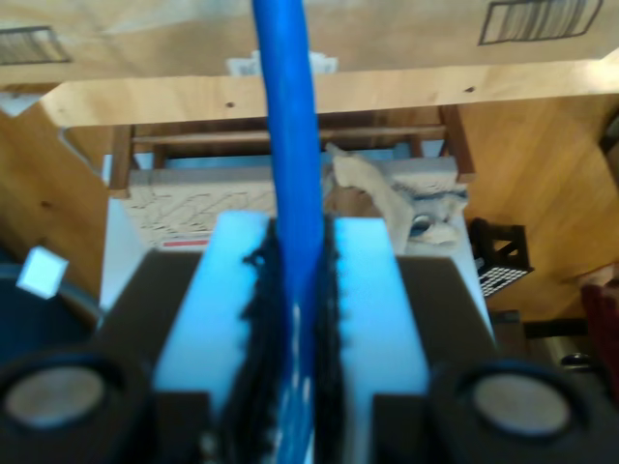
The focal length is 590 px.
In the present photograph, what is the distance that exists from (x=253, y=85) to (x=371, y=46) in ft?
0.652

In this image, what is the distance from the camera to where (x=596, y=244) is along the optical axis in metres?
2.589

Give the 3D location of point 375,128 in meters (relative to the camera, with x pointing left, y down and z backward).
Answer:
(-0.160, -0.275, -1.590)

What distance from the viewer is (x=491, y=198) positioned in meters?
2.249

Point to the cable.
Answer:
(290, 145)

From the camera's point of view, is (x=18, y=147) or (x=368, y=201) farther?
(x=18, y=147)

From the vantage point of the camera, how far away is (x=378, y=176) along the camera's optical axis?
53.79 inches

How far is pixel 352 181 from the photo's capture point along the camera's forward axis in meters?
1.369

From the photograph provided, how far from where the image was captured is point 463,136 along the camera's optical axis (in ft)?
4.789

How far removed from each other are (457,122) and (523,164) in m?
0.699

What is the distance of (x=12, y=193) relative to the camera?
200.4 cm

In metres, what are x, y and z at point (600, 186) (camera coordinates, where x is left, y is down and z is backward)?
(-1.060, -0.163, -2.219)

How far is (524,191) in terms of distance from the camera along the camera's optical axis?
2.222 meters

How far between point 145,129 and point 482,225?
147.9cm

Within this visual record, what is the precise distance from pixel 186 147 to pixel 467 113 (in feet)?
2.839

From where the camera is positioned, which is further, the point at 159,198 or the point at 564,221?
the point at 564,221

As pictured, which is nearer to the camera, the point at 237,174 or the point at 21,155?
the point at 237,174

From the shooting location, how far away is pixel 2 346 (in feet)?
6.626
